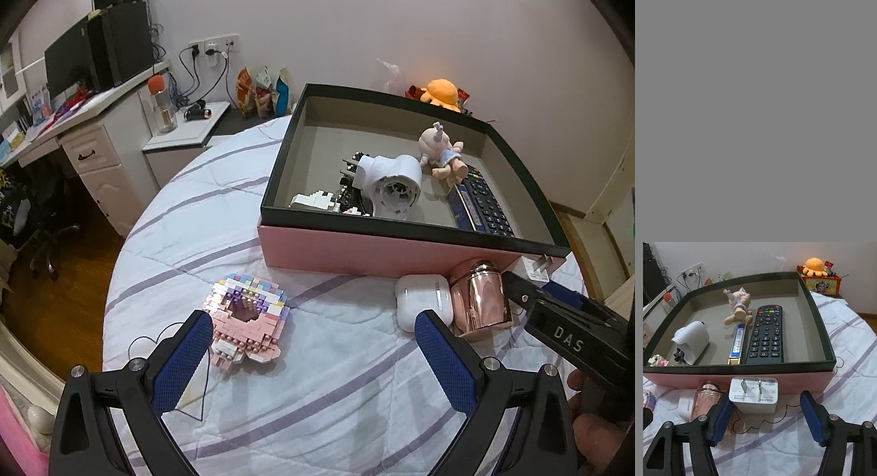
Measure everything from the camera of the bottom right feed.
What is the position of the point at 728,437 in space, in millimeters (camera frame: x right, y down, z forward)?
(-37, 87, 122)

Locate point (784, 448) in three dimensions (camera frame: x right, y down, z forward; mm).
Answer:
(24, 90, 104)

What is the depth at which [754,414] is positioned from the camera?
131 mm

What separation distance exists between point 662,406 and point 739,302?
0.214 meters

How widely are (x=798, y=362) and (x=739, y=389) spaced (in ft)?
0.171

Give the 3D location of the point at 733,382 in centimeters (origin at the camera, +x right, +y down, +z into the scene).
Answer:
(-2.3, 2.0, 10.7)

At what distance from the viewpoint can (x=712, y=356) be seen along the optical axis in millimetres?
190

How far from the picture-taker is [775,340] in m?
0.163

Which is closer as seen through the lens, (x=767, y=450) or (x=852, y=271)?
(x=767, y=450)

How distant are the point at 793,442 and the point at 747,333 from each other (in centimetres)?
15.8

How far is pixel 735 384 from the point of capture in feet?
0.347

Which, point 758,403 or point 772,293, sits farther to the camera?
point 772,293

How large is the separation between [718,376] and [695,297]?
27.6 centimetres

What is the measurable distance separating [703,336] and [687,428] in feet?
0.499

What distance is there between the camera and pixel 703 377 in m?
0.121

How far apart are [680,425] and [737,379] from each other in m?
0.061

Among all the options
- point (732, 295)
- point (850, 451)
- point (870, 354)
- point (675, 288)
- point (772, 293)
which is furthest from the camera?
point (675, 288)

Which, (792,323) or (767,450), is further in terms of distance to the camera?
(792,323)

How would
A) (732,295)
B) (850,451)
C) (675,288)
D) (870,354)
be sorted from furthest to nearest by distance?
1. (675,288)
2. (732,295)
3. (870,354)
4. (850,451)

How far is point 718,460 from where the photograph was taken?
0.343 feet

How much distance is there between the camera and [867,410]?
0.101 m

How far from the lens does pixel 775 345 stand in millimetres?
157

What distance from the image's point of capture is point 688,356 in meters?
0.186
